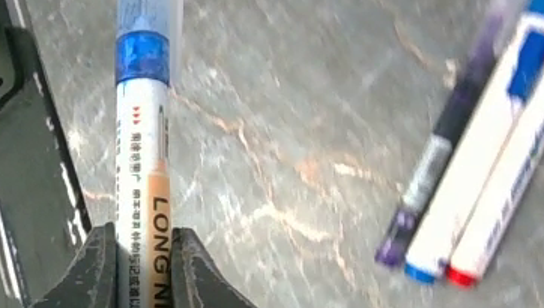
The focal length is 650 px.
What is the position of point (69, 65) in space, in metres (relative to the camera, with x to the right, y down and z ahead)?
(-0.129, -0.057, 0.401)

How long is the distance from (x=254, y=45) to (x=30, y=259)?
193mm

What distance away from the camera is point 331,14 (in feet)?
1.069

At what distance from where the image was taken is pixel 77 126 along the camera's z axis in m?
0.390

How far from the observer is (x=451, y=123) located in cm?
28.5

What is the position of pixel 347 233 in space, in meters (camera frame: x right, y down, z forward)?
(0.033, 0.036, 0.304)

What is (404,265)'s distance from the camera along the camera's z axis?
281 millimetres

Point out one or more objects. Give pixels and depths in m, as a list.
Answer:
- white-barrelled pen (145, 150): 0.130 m

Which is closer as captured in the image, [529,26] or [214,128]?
[529,26]

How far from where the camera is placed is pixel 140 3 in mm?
138

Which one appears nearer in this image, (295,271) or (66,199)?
(295,271)

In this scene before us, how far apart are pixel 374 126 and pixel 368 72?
2.6cm

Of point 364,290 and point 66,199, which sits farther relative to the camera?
point 66,199

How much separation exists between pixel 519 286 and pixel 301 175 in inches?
4.06

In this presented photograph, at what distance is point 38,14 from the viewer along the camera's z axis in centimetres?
42.2

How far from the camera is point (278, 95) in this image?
332mm

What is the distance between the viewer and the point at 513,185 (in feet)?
0.882

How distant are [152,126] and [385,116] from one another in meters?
0.189
